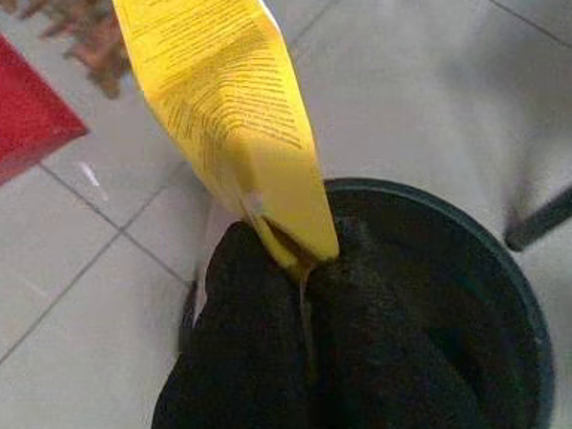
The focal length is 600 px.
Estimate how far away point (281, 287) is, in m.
0.076
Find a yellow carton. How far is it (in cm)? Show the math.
Position in the image: (202, 60)
Edges: (148, 106), (283, 39)
Span in pixels = sqrt((283 - 148)^2 + (106 - 39)^2) = 151 px
True span: about 3.2 cm
Distance = focal length * true span / span in pixels = 600 * 3.2 / 151 = 12.7 cm
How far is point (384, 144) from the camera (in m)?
0.729
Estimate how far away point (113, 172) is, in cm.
73.2
